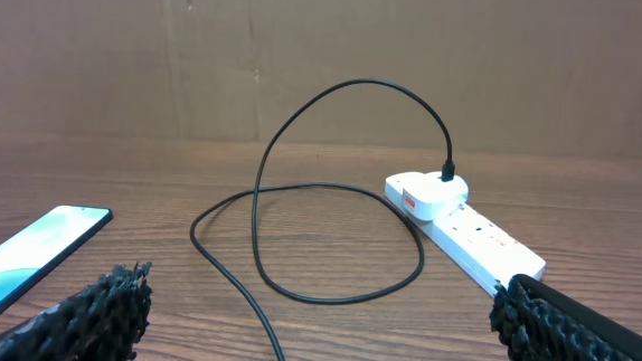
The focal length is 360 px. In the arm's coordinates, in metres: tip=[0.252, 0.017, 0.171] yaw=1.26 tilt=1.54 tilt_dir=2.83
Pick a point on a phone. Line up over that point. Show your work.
Phone: pixel (11, 267)
Spot straight below the gripper: below the image
Error right in the image ≈ -0.304 m
Error up in the image ≈ 0.191 m
Image right, in the arm's axes = (cos(yaw), sin(yaw)) = (cos(1.26), sin(1.26)) = (0.306, 0.952)
Image up, in the arm's axes = (-sin(yaw), cos(yaw)) = (-0.952, 0.306)
Move = error right · image right + error up · image up = -0.304 · (0.306, 0.952) + 0.191 · (-0.952, 0.306) = (-0.275, -0.231) m
Goal = tip + move = (0.252, 0.017) + (-0.275, -0.231) = (-0.023, -0.214) m
Distance to move = √((-0.275)² + (-0.231)²) = 0.359 m
Lined up already (within 0.02 m)? 0.359 ≥ 0.02, so no
